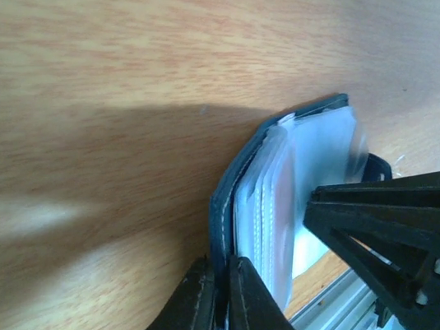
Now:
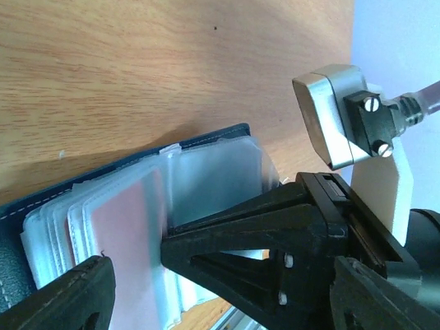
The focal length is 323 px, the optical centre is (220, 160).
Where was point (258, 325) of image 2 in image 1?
[353, 306]
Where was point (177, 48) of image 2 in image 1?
[314, 1]
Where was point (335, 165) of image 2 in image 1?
moved
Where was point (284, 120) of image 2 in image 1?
[408, 90]
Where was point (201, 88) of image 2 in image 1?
[332, 48]
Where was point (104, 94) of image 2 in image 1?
[243, 49]
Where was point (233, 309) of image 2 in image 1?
[332, 286]
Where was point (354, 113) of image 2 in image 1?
moved
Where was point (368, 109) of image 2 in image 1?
out of view
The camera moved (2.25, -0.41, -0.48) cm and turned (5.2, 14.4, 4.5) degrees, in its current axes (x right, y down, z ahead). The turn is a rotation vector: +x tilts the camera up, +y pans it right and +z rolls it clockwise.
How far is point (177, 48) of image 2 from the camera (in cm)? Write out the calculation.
Same point in image 1: (314, 1)
Lens distortion: small
Without the rotation = (314, 1) rotated by (-5.2, -14.4, -4.5) degrees = (218, 37)
Shift in x = 218 − 177 = 41 px
Pixels from centre = 218 − 220 = -2 px
Depth = (focal length × move right − pixels from centre × move ahead) / shift = (323 × 2.25 − (-2) × (-0.48)) / 41 = (726.75 − 0.96) / 41 = 725.79 / 41 = 17.7 cm
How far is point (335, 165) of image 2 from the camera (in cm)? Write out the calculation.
Same point in image 1: it moved, so can't triangulate
Depth ≈ 13.9 cm
